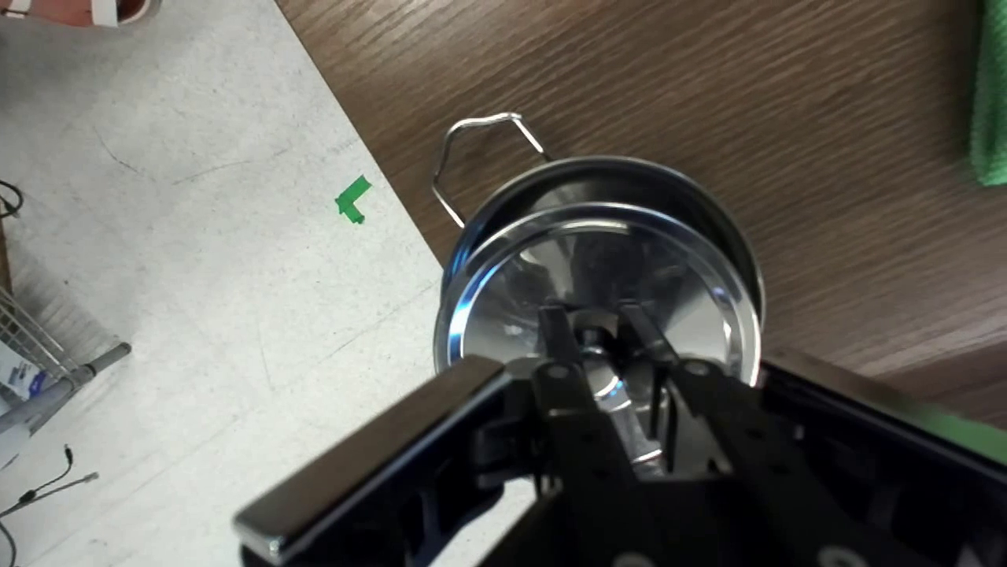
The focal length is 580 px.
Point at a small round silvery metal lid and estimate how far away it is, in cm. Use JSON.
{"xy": [588, 254], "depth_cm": 17.2}
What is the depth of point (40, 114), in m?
0.99
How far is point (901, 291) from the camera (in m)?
0.19
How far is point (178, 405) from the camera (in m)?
1.17
